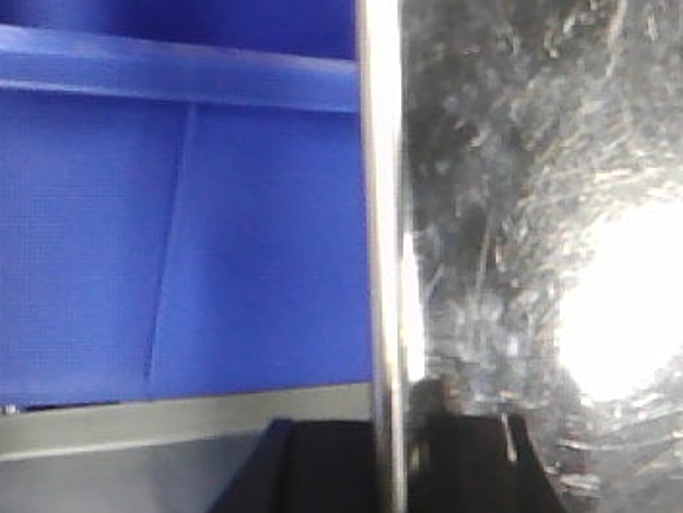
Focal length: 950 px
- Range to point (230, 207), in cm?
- 37.4cm
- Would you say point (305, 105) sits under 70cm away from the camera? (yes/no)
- yes
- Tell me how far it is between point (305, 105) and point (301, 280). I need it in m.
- 0.098m
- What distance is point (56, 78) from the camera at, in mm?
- 308mm
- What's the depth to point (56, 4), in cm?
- 63.7cm
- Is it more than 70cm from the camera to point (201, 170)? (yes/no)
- no
